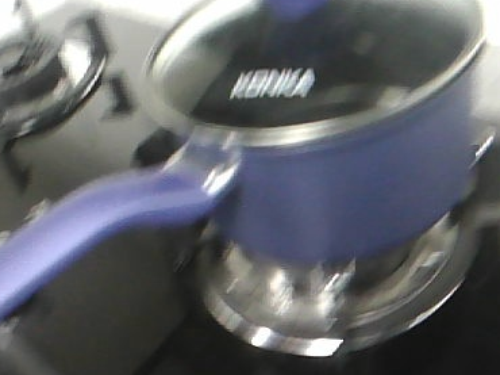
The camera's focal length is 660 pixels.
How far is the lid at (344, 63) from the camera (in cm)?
32.6
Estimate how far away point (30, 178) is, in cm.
59.1
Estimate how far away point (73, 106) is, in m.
0.665
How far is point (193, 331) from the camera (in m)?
0.417
